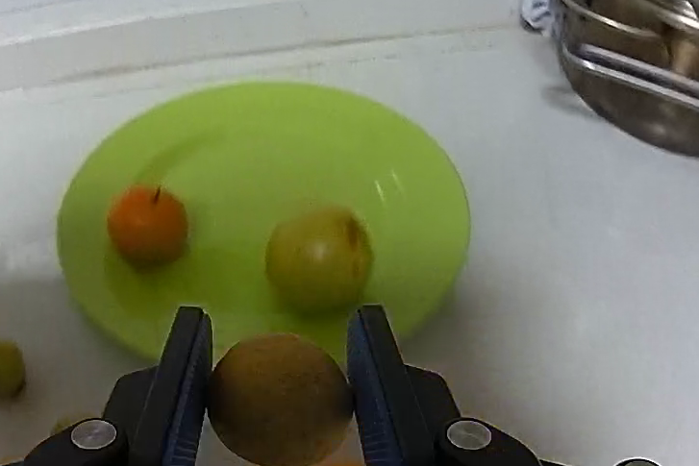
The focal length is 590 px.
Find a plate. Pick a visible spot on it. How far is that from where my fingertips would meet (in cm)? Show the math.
Where the fingertips would meet: at (283, 324), depth ≈ 12.9 cm
Plate: at (251, 155), depth ≈ 36.6 cm
Ahead = object depth − fingertip depth = 36.6 − 12.9 = 23.7 cm
Right of the fingertips ≈ -1.8 cm
Down from the fingertips ≈ -4.0 cm
Distance = √(ahead² + right² + down²) = √(23.7² + (-1.8)² + (-4.0)²) = 24.1 cm
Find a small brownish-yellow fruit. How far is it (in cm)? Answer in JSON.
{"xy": [278, 398], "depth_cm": 10.1}
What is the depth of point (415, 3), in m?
0.473
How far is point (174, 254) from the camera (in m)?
0.292
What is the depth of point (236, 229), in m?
0.320
